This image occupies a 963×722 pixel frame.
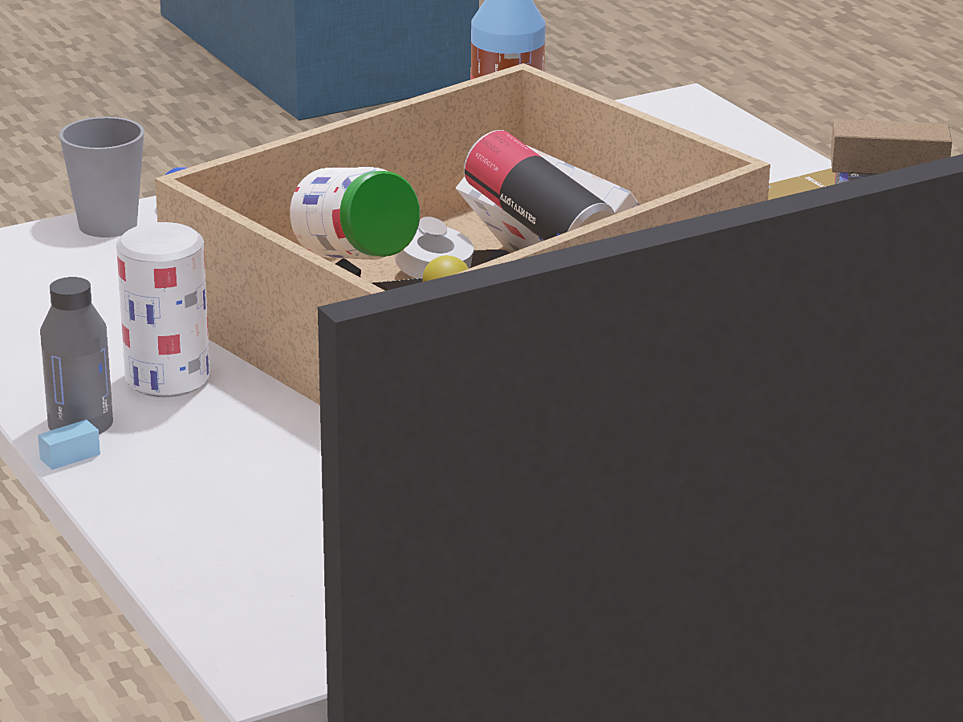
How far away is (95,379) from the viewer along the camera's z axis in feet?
5.949

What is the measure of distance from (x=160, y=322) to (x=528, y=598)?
1.933 ft

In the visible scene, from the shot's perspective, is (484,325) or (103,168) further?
(103,168)

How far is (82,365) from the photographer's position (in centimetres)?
180.2

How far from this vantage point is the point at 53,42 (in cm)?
451.8

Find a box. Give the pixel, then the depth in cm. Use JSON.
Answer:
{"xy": [886, 145], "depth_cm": 179.2}

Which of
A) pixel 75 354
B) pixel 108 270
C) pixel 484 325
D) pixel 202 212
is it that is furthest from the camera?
pixel 108 270

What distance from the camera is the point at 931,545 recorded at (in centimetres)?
150.5

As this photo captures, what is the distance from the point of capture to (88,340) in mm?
1796

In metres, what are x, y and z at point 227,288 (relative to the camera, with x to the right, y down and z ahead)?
(-0.200, -0.057, 1.928)

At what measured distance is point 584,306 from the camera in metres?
1.286

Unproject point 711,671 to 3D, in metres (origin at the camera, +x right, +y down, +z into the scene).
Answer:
(0.137, 0.184, 1.453)

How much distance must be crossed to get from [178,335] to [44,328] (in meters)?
0.109

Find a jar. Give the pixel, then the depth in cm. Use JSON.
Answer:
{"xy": [355, 212], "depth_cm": 191.0}

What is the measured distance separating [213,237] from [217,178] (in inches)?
3.42

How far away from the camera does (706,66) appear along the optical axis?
14.564 feet

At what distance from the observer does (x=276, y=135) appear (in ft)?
13.558

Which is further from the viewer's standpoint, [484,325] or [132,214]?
[132,214]

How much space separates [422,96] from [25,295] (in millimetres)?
382
